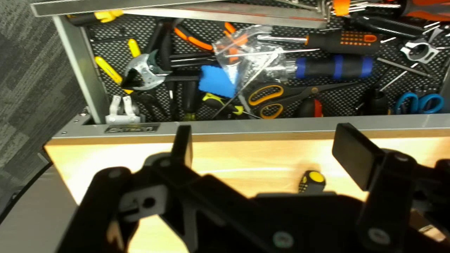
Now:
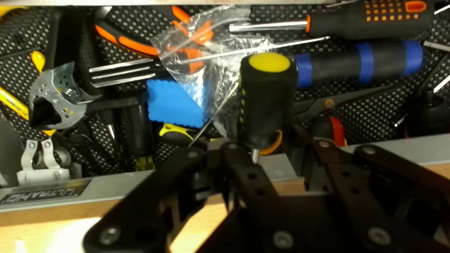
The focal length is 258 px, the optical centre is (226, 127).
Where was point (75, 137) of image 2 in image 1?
[145, 96]
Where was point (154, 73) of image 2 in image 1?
[208, 62]
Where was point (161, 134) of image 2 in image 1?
[204, 99]
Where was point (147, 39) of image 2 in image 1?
[205, 38]
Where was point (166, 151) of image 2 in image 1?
[204, 110]
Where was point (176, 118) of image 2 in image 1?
[217, 90]
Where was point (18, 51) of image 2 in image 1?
[119, 37]
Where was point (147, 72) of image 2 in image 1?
[204, 60]
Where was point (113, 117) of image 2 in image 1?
[174, 86]
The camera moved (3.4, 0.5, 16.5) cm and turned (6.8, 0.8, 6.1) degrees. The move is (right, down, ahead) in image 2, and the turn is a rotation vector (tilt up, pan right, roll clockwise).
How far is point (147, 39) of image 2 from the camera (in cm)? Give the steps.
In image 1: (205, 38)
Lens distortion: small
Corrected for the turn = (205, 38) rotated by (-6.8, -0.8, -6.1) degrees = (195, 74)
Parallax in x = 195 − 147 = 48 px
Pixels from centre = 195 − 226 = -31 px
Depth = (focal length × move right − pixels from centre × move ahead) ÷ parallax = (258 × 3.4 − (-31) × 16.5) ÷ 48 = (877.2 − (-511.5)) ÷ 48 = 1388.7 ÷ 48 = 28.9 cm
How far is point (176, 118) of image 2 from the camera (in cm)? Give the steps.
In image 1: (217, 90)
Lens distortion: small
Corrected for the turn = (217, 90) rotated by (-6.8, -0.8, -6.1) degrees = (211, 122)
Parallax in x = 211 − 176 = 35 px
Pixels from centre = 211 − 226 = -15 px
Depth = (focal length × move right − pixels from centre × move ahead) ÷ parallax = (258 × 3.4 − (-15) × 16.5) ÷ 35 = (877.2 − (-247.5)) ÷ 35 = 1124.7 ÷ 35 = 32.1 cm
